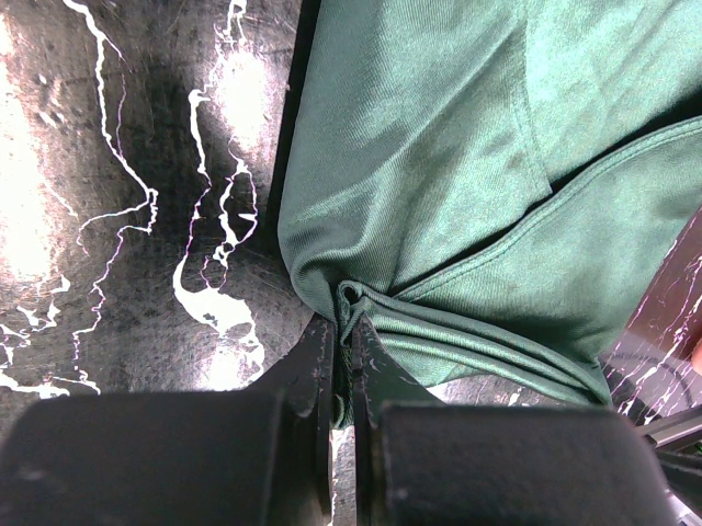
Comparing point column 149, row 31 and point column 0, row 366, the smaller distance from the camera belongs to point column 149, row 31.
Comparing point column 359, row 146 and point column 636, row 26, the smaller distance from the camera belongs to point column 359, row 146.
Point column 201, row 267 sits 13.4 cm from the camera.
The z-distance from the camera to point column 271, row 160 is 12.6 cm.
Point column 70, row 364 sits 13.1 cm from the camera.
